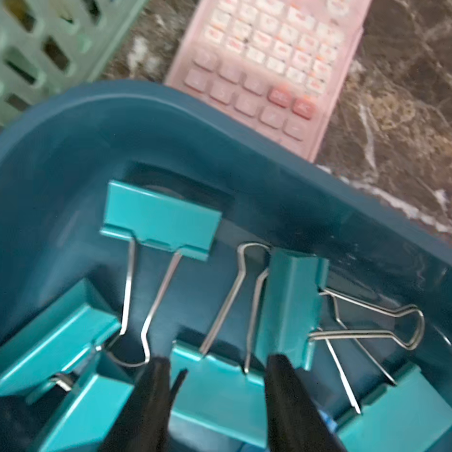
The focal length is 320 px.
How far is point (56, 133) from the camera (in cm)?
10.5
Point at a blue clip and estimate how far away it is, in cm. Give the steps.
Position in the image: (290, 316)
Opposite edges: (262, 304), (319, 315)
Span in pixels = sqrt((319 - 262)^2 + (315 - 304)^2) = 58 px
Real span: about 2.7 cm
Depth = focal length * real span / span in pixels = 320 * 2.7 / 58 = 14.9 cm
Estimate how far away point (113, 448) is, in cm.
6.2
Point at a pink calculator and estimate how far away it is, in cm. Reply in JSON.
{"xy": [273, 33], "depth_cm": 15.9}
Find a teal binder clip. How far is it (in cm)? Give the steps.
Position in the image: (78, 321)
Opposite edges: (26, 326), (64, 371)
Span in pixels = sqrt((64 - 26)^2 + (371 - 326)^2) = 59 px
Real span: about 2.5 cm
Depth = focal length * real span / span in pixels = 320 * 2.5 / 59 = 13.6 cm
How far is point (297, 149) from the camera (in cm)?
15.5
